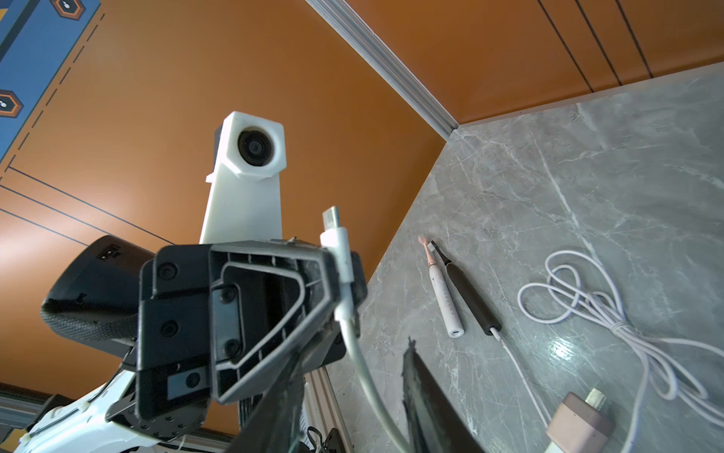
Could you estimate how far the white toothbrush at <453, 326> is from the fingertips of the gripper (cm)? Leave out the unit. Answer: 35.9
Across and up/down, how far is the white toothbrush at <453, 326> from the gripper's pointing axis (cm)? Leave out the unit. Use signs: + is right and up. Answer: (15.5, -22.9)
